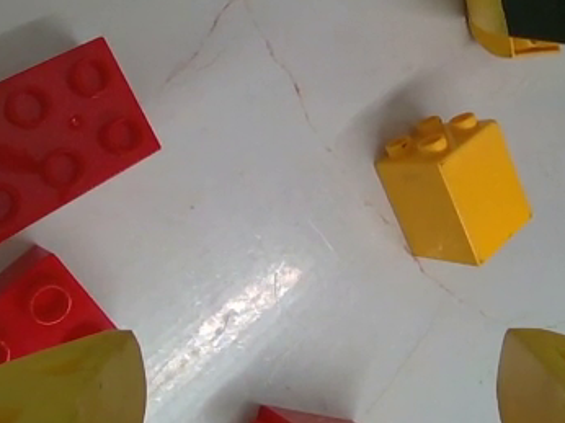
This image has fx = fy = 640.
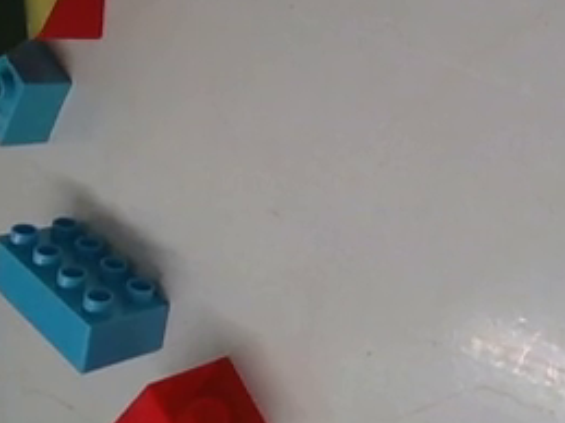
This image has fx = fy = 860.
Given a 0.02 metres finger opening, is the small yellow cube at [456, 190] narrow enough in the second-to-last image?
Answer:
no
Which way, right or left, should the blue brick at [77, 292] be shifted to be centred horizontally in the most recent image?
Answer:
right
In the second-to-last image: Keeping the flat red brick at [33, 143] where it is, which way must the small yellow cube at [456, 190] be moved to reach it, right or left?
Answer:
left
